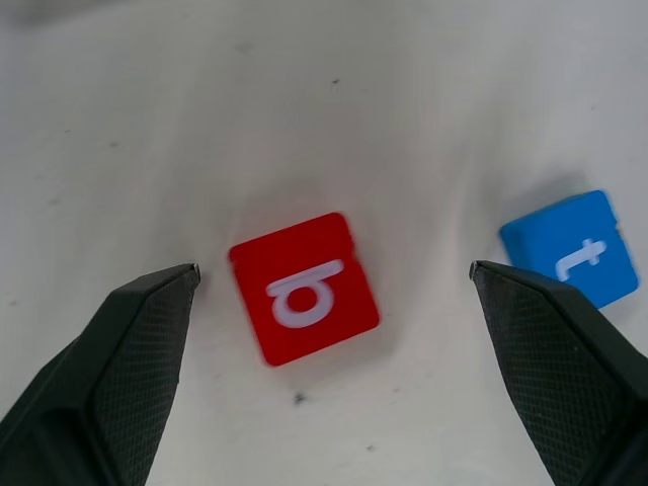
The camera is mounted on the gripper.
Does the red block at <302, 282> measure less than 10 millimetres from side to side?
no
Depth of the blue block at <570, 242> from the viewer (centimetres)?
11.2 centimetres
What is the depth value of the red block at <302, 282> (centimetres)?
9.9 centimetres
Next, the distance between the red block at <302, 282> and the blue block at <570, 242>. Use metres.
0.077 metres
